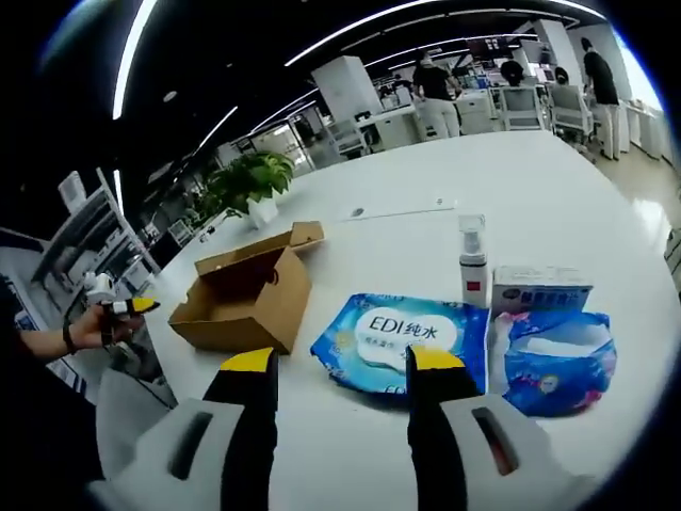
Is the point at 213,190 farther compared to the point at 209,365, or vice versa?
the point at 213,190

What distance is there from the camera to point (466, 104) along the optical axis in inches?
73.97

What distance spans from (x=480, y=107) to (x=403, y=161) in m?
2.247

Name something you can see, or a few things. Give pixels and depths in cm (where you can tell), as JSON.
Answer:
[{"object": "spray bottle", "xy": [473, 269], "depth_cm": 18.8}, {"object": "white rectangular carton", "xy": [540, 288]}, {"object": "crumpled blue plastic bag", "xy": [556, 357]}]

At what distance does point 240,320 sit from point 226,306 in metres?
0.258

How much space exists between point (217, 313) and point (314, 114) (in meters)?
5.955

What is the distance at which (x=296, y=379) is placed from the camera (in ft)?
0.868

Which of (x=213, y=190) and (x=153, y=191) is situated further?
(x=153, y=191)

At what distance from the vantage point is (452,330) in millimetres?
195

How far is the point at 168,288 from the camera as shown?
2.905ft

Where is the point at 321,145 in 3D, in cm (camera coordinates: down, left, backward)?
(-270.0, 47.3, -506.1)

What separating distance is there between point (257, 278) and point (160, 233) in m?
6.138

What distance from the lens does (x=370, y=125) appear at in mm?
3041

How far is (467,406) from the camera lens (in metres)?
0.053

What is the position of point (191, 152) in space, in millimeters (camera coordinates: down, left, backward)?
(-2821, 4100, -4697)

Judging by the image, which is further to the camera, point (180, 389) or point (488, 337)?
point (180, 389)

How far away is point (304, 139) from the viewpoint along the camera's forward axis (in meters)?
5.269

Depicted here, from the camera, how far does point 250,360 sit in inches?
3.62
